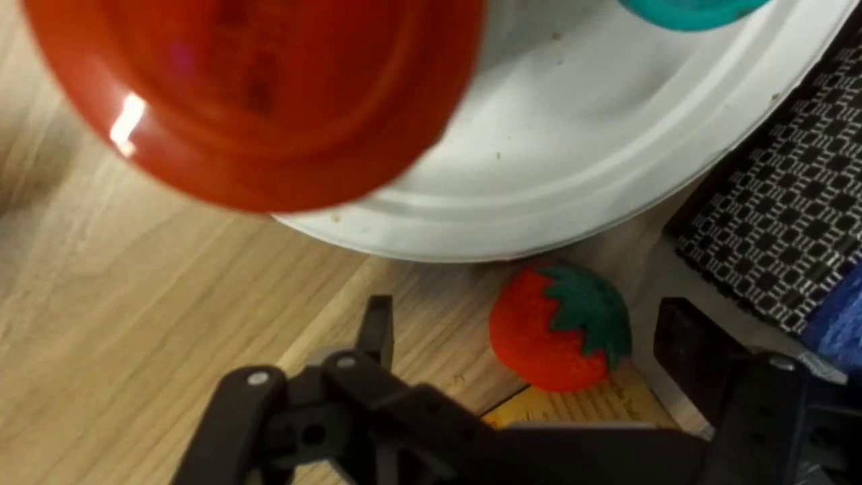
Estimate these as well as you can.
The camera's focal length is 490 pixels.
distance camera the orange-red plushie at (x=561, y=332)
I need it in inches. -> 6.0 in
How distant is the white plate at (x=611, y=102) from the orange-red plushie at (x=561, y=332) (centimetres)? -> 7.4 cm
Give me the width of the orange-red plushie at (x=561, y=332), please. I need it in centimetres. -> 4.5 cm
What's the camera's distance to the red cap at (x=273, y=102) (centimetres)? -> 4.8 cm
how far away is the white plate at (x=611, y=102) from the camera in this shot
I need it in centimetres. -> 15.5 cm
